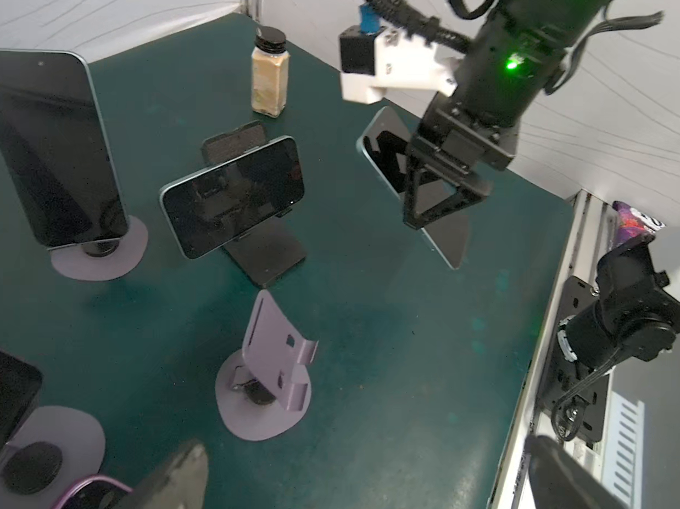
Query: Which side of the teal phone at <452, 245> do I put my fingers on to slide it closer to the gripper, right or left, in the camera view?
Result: right
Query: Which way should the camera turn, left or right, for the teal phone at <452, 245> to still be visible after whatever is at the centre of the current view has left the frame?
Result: right
